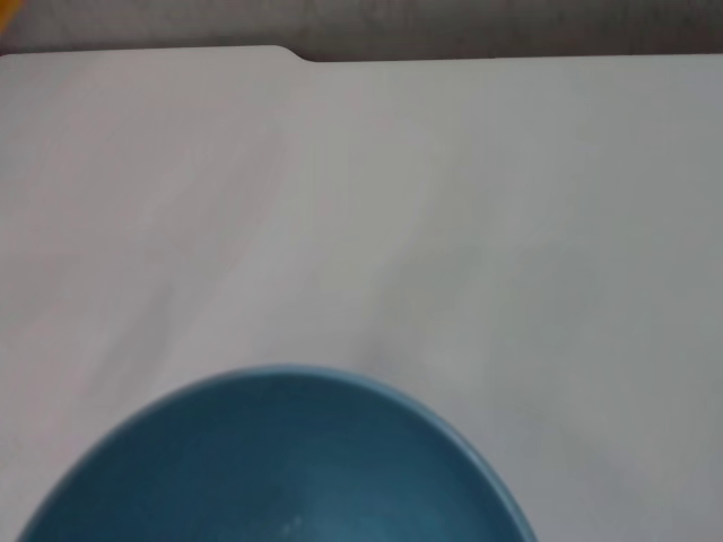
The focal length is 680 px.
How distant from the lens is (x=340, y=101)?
1.622 ft

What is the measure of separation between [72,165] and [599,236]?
0.411 meters

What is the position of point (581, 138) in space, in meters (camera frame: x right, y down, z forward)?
(0.121, -0.077, 0.392)

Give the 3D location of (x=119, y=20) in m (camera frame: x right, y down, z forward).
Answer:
(-0.229, -0.231, 0.632)

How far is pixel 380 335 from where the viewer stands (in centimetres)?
33.8

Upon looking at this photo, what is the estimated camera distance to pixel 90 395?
370 mm

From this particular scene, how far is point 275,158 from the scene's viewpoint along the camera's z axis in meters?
0.470

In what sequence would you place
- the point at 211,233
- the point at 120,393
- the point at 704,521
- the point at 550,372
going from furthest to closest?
the point at 211,233
the point at 120,393
the point at 550,372
the point at 704,521

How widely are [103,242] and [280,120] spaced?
151 millimetres

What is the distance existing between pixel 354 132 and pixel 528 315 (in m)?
0.201

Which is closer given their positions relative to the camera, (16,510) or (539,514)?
(539,514)

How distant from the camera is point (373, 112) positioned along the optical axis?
18.62 inches

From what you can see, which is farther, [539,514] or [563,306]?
[563,306]

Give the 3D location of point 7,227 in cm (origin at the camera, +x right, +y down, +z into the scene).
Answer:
(-26.9, -3.4, 51.4)

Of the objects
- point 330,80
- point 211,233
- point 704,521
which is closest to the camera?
point 704,521

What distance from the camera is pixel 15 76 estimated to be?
711 mm

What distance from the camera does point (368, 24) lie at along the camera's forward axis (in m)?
0.526

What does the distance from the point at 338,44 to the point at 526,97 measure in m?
0.190

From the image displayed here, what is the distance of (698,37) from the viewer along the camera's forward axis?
17.23 inches

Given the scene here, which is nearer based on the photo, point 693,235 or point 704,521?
point 704,521

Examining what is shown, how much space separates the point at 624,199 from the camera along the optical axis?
35.1 cm

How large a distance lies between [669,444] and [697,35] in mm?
293

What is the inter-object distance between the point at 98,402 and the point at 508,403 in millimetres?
215
